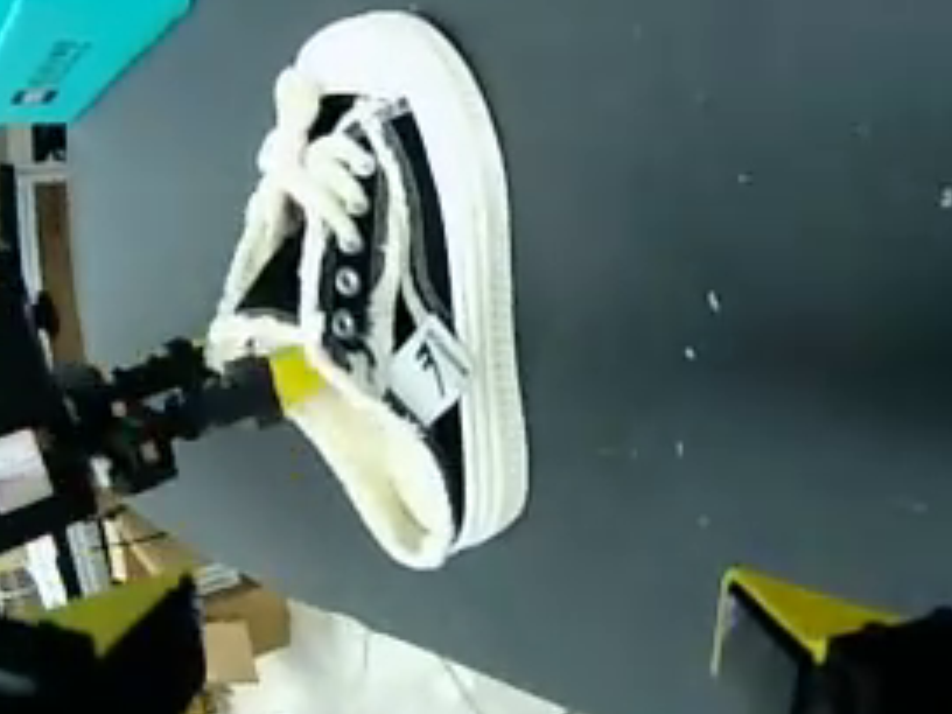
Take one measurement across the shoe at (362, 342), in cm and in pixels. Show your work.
Physical size ≈ 25.0 cm
Edges: (337, 22), (378, 539)
Size in pixels = √((378 − 337)² + (539 − 22)²) = 519 px
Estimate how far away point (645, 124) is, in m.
0.275
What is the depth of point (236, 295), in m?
0.331
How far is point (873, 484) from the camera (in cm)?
22.3
